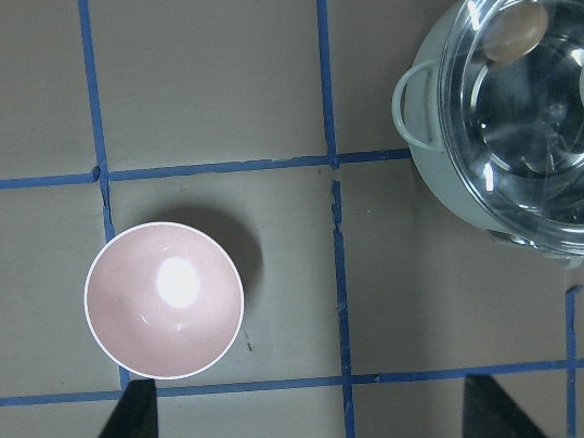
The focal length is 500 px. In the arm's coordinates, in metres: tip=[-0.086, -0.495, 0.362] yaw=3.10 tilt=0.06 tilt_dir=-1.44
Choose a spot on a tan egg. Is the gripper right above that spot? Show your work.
Tan egg: at (516, 31)
Going straight down, the gripper lands at: (285, 244)
Error right in the picture: about 0.199 m
Error up in the picture: about 0.189 m
Picture right, in the arm's axes = (cos(yaw), sin(yaw)) = (cos(3.10), sin(3.10)) = (-0.999, 0.042)
Picture up, in the arm's axes = (-sin(yaw), cos(yaw)) = (-0.042, -0.999)
Move = error right * picture right + error up * picture up = 0.199 * (-0.999, 0.042) + 0.189 * (-0.042, -0.999) = (-0.207, -0.180) m
Goal = tip + move = (-0.086, -0.495) + (-0.207, -0.180) = (-0.293, -0.675) m
Distance to move = sqrt((-0.207)^2 + (-0.180)^2) = 0.274 m
Lined up (within 0.02 m)? 0.274 >= 0.02, so no
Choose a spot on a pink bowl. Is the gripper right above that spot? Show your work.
Pink bowl: at (164, 288)
Going straight down, the gripper lands at: (285, 244)
Error right in the picture: about -0.129 m
Error up in the picture: about -0.043 m
Picture right, in the arm's axes = (cos(yaw), sin(yaw)) = (cos(3.10), sin(3.10)) = (-0.999, 0.042)
Picture up, in the arm's axes = (-sin(yaw), cos(yaw)) = (-0.042, -0.999)
Move = error right * picture right + error up * picture up = -0.129 * (-0.999, 0.042) + (-0.043) * (-0.042, -0.999) = (0.131, 0.038) m
Goal = tip + move = (-0.086, -0.495) + (0.131, 0.038) = (0.045, -0.457) m
Distance to move = sqrt(0.131^2 + 0.038^2) = 0.136 m
Lined up (within 0.02 m)? 0.136 >= 0.02, so no
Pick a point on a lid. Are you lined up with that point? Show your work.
Lid: at (526, 82)
Going straight down, the gripper lands at: (285, 244)
Error right in the picture: about 0.225 m
Error up in the picture: about 0.152 m
Picture right, in the arm's axes = (cos(yaw), sin(yaw)) = (cos(3.10), sin(3.10)) = (-0.999, 0.042)
Picture up, in the arm's axes = (-sin(yaw), cos(yaw)) = (-0.042, -0.999)
Move = error right * picture right + error up * picture up = 0.225 * (-0.999, 0.042) + 0.152 * (-0.042, -0.999) = (-0.231, -0.142) m
Goal = tip + move = (-0.086, -0.495) + (-0.231, -0.142) = (-0.317, -0.637) m
Distance to move = sqrt((-0.231)^2 + (-0.142)^2) = 0.271 m
Lined up (within 0.02 m)? 0.271 >= 0.02, so no
